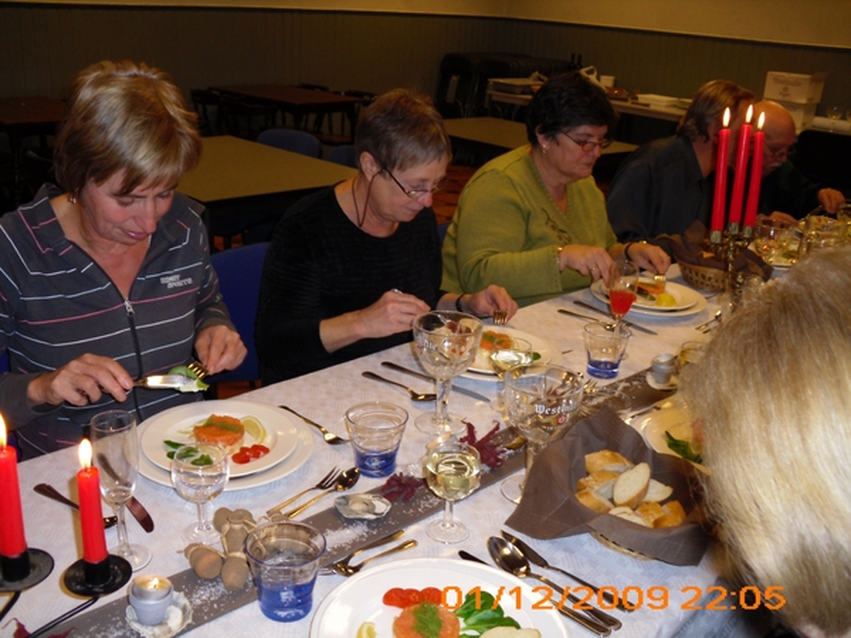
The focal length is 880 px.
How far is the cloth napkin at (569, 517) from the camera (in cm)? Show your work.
Endpoints: (520, 500), (712, 538)
True span ~ 25.6 cm
Apparent span = sqrt((712 - 520)**2 + (538 - 500)**2) = 196 px
Distance from the camera = focal length * true span / apparent span = 880 * 25.6 / 196 = 114.9 cm
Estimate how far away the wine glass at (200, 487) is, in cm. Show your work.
Endpoints: (200, 444), (200, 543)
True span ~ 12.2 cm
Apparent span = 543 - 444 = 99 px
Distance from the camera = focal length * true span / apparent span = 880 * 12.2 / 99 = 108.4 cm
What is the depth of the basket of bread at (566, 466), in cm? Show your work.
Endpoints: (519, 501), (712, 537)
True span ~ 25.6 cm
Apparent span = sqrt((712 - 519)**2 + (537 - 501)**2) = 196 px
Distance from the camera = focal length * true span / apparent span = 880 * 25.6 / 196 = 114.9 cm
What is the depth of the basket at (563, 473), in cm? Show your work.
Endpoints: (519, 502), (712, 538)
True span ~ 25.6 cm
Apparent span = sqrt((712 - 519)**2 + (538 - 502)**2) = 196 px
Distance from the camera = focal length * true span / apparent span = 880 * 25.6 / 196 = 114.9 cm
